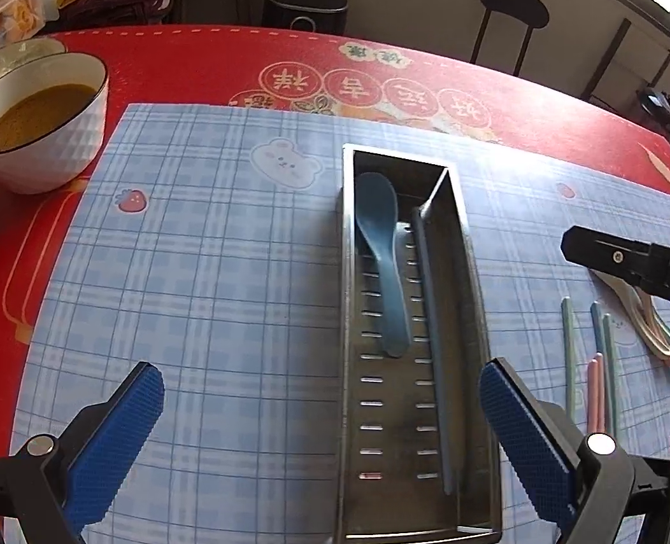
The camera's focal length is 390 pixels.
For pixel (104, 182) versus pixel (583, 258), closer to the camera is pixel (583, 258).
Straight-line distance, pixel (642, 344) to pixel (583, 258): 24.1 cm.
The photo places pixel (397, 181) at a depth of 32.5 cm.
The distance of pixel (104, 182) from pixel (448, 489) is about 35.1 cm.
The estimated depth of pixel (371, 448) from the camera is 22.4 cm.
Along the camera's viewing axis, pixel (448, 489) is 21.4 cm out.
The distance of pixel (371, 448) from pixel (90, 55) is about 39.5 cm.
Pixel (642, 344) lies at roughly 30.5 cm from the camera.
